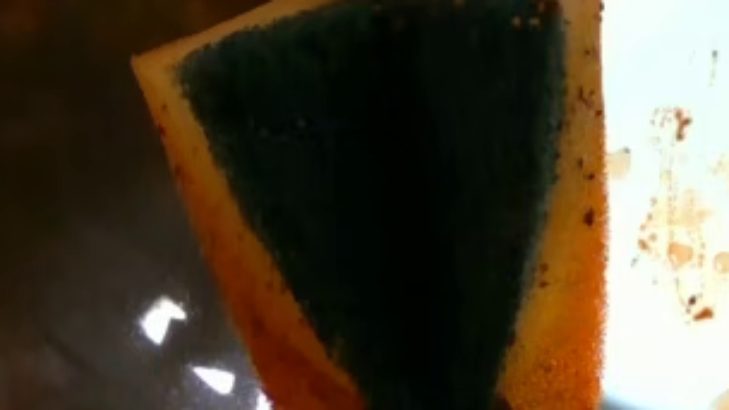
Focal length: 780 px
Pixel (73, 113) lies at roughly 8 in from the camera.
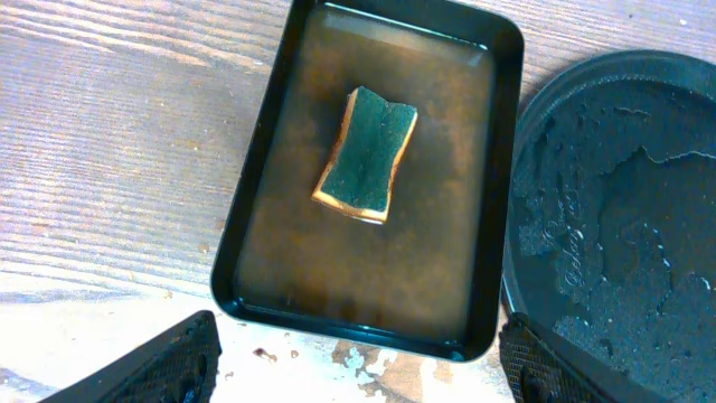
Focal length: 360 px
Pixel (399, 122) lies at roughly 11 in from the camera.
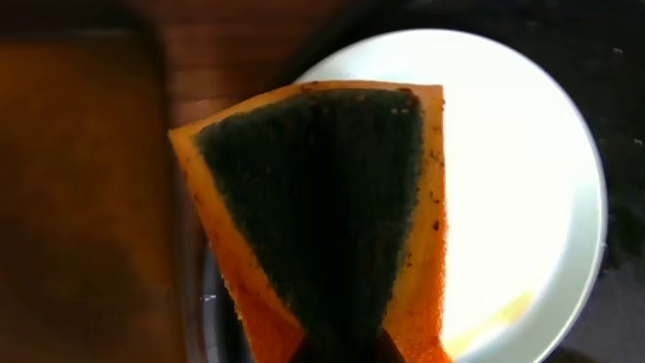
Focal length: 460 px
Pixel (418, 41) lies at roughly 8 in from the camera.
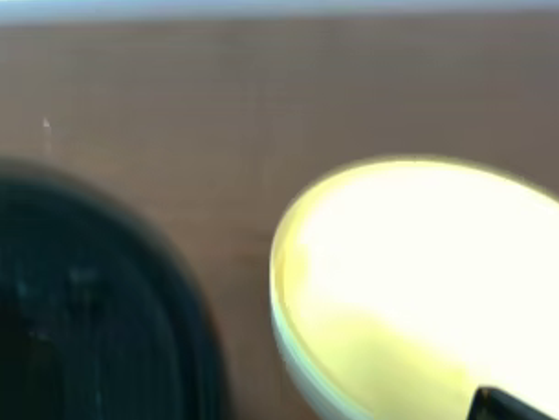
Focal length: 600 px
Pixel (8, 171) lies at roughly 15 in from the camera.
